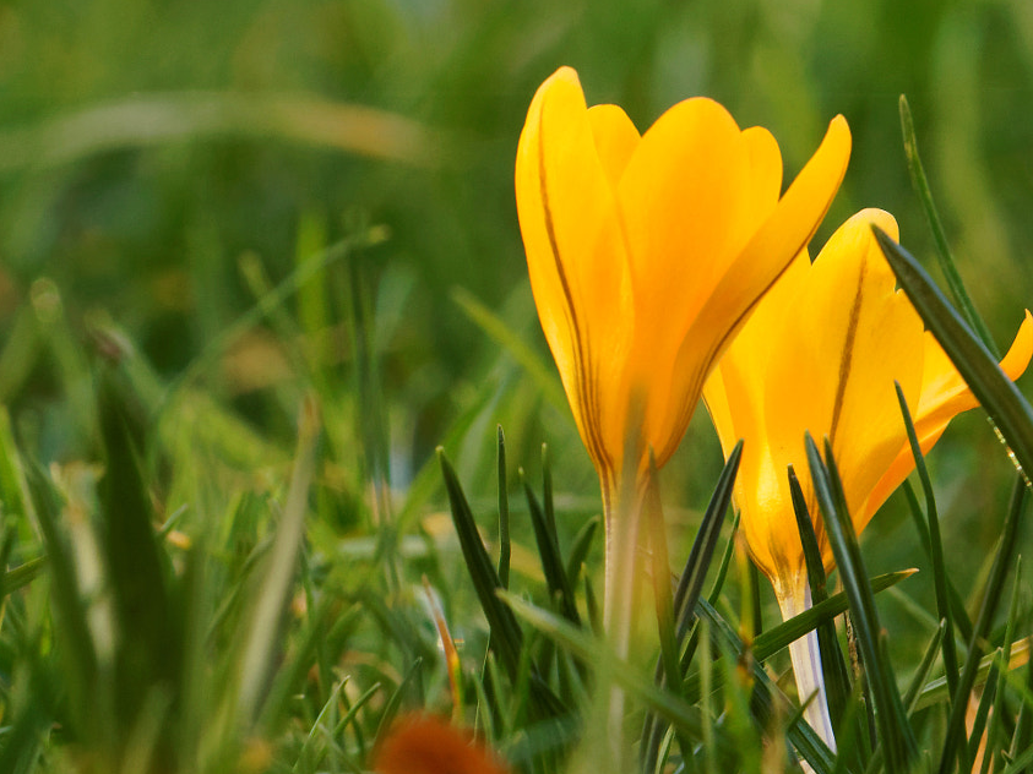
[INFO] the yellow crocus flower at pixel column 832, row 401 depth value: 10.8 inches
[INFO] depth of the point at column 695, row 210: 10.2 inches
[INFO] estimated depth of the yellow petal at pixel column 576, row 260: 10.3 inches
